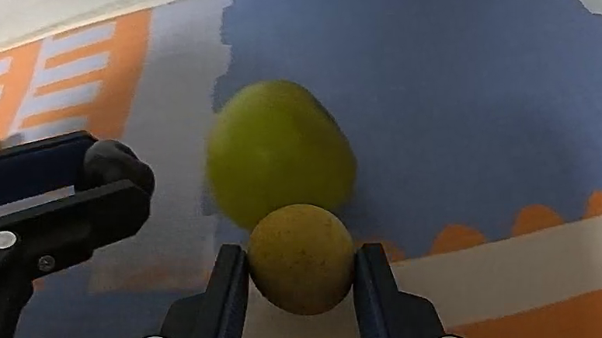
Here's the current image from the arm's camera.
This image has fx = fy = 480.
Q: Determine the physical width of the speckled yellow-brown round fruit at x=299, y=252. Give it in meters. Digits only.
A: 0.025
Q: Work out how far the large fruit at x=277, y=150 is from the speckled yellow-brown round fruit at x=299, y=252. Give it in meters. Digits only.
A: 0.035
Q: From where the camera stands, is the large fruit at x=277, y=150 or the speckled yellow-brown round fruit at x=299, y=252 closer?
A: speckled yellow-brown round fruit
